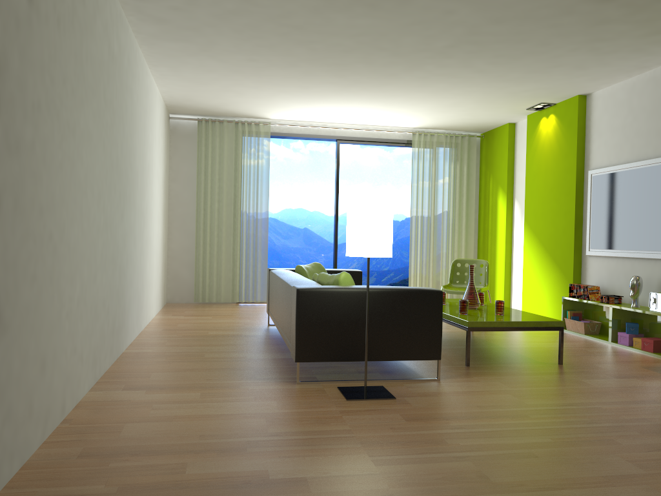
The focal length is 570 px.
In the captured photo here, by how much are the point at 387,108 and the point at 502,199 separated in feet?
7.20

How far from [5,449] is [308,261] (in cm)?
1257

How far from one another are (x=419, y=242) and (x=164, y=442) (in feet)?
21.0

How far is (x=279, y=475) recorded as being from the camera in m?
2.29

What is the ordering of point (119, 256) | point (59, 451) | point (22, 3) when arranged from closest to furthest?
1. point (22, 3)
2. point (59, 451)
3. point (119, 256)

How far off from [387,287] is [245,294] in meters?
4.57

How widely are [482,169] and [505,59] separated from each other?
3628mm

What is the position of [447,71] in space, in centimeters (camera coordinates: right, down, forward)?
(116, -174, 566)

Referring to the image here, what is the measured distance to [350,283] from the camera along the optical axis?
160 inches

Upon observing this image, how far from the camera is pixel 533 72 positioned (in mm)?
5632

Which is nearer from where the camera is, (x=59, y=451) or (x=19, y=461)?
(x=19, y=461)

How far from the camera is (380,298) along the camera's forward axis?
3.81 m

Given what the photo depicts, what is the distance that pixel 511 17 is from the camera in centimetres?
428

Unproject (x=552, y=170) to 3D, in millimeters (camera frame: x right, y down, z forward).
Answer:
(2673, -938, 6902)

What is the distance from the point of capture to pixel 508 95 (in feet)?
21.4

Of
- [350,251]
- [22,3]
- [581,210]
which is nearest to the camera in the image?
[22,3]

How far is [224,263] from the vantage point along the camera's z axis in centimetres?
806

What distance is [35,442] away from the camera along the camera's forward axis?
247cm

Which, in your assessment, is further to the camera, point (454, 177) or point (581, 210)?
point (454, 177)

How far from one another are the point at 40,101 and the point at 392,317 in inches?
94.7

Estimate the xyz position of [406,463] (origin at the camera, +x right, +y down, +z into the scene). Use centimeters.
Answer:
(33, 92, 244)

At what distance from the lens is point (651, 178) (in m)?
5.39
